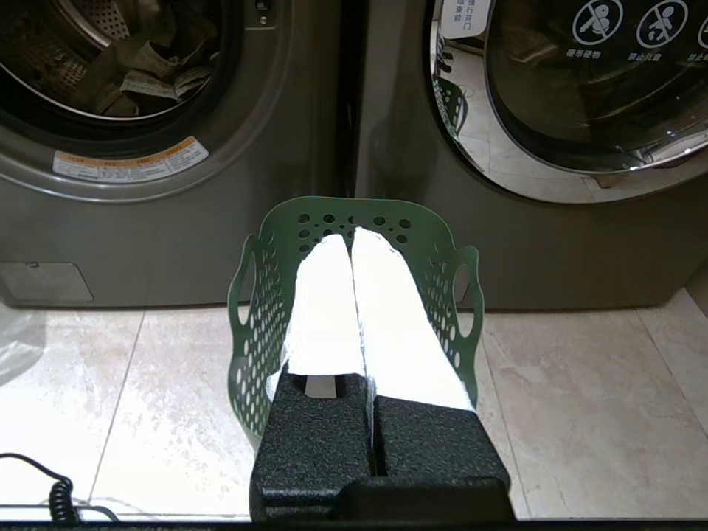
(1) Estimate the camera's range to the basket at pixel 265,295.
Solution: about 715mm
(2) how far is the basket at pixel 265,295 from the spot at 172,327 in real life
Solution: about 302mm
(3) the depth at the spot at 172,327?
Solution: about 908mm
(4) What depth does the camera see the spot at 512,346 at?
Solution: about 943mm
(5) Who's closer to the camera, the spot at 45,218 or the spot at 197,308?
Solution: the spot at 45,218
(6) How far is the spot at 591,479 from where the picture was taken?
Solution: about 772mm
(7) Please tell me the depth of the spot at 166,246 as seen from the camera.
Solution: about 807mm
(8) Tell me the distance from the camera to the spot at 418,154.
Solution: about 707mm
